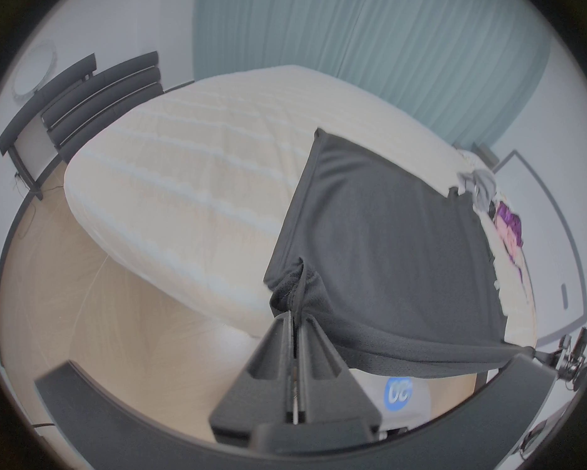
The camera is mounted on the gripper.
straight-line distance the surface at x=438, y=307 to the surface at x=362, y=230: 16.0 centimeters
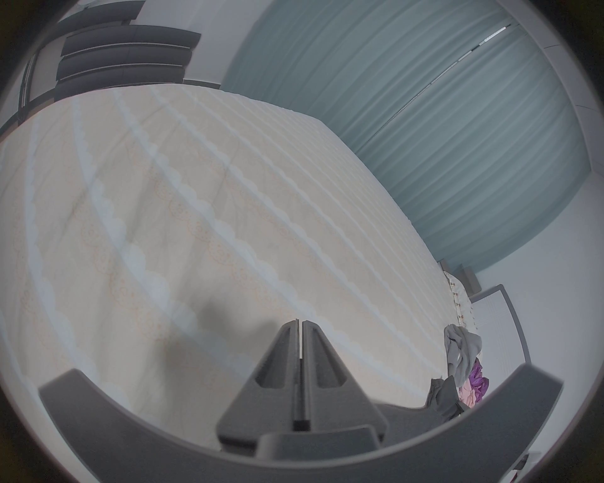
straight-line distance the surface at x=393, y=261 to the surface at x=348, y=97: 131.5 centimeters
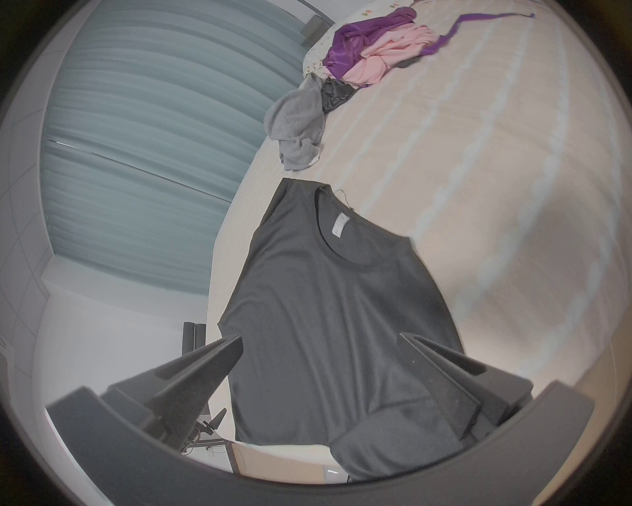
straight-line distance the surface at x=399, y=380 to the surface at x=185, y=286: 274.5 centimeters
